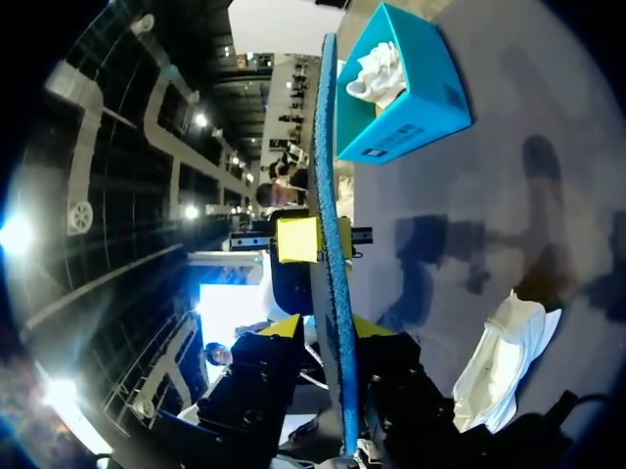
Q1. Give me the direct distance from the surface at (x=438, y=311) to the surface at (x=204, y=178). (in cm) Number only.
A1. 780.9

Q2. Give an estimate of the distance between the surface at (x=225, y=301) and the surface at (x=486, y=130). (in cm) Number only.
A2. 197.7

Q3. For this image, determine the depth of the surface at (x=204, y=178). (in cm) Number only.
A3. 621.7

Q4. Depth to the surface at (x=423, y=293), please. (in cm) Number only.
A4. 41.0

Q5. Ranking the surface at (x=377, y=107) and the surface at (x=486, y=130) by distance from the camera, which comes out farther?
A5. surface at (x=377, y=107)

